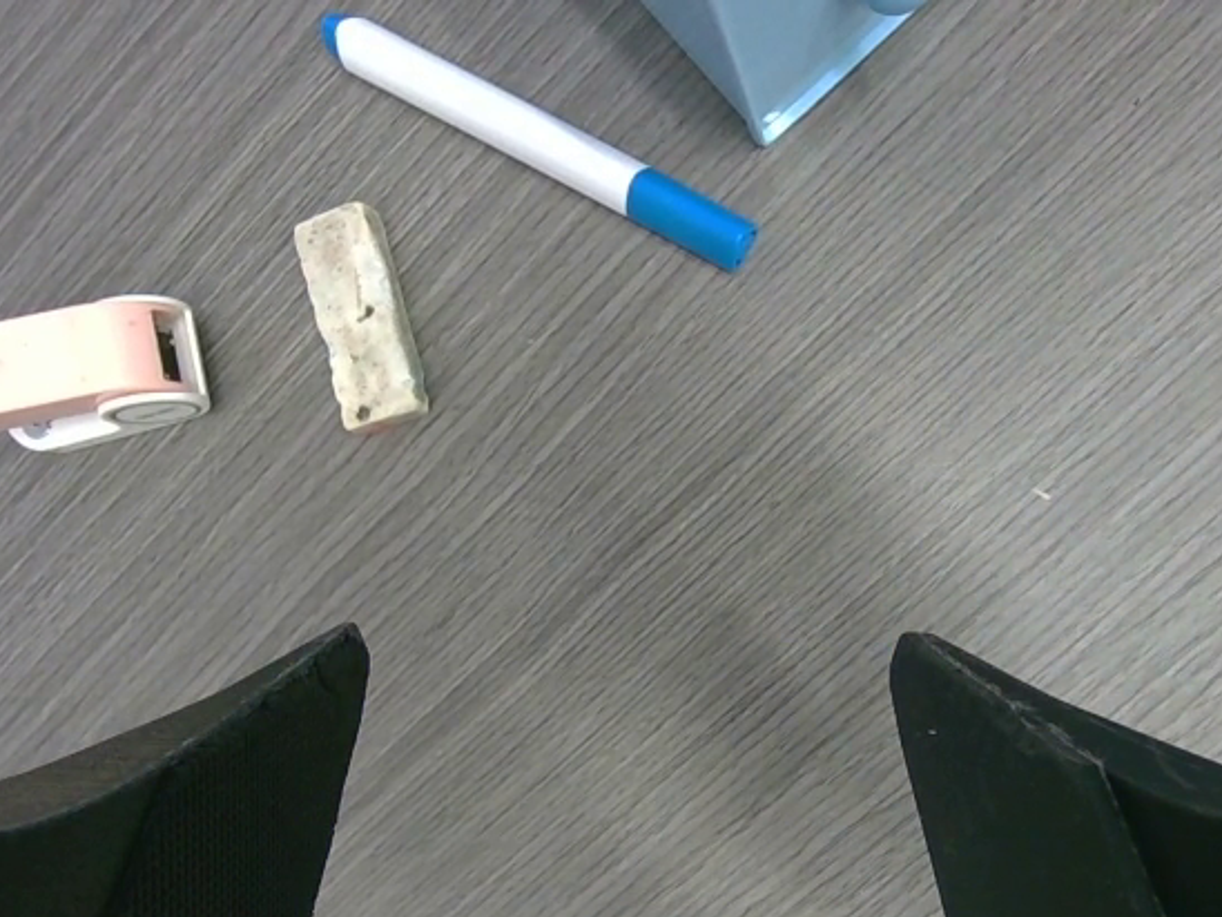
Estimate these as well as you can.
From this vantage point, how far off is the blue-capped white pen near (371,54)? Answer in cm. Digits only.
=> 21.4
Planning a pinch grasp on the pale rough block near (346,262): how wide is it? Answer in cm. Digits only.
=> 2.1
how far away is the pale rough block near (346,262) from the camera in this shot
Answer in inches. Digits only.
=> 8.4
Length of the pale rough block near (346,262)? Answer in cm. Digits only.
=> 5.5
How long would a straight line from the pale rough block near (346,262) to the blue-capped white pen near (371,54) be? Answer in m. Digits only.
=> 0.052
